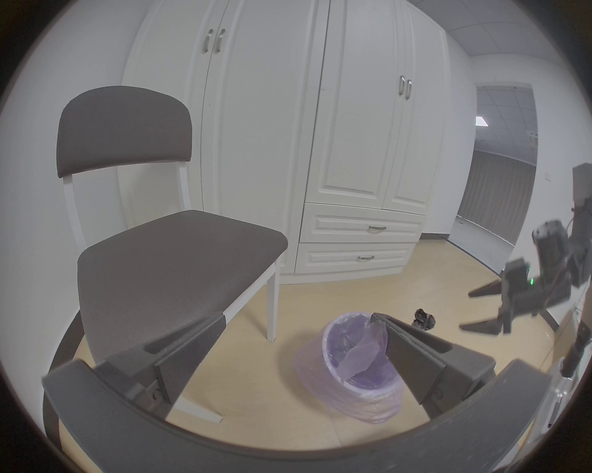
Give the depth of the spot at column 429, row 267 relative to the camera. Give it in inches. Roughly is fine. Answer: about 44 inches
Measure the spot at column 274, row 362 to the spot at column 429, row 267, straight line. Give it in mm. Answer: about 1409 millimeters
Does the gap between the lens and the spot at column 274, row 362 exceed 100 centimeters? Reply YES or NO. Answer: NO
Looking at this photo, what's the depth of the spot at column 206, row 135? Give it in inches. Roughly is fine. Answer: about 18 inches
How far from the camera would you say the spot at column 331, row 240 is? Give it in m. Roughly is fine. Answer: about 0.74 meters
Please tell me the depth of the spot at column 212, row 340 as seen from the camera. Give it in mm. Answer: about 75 millimeters
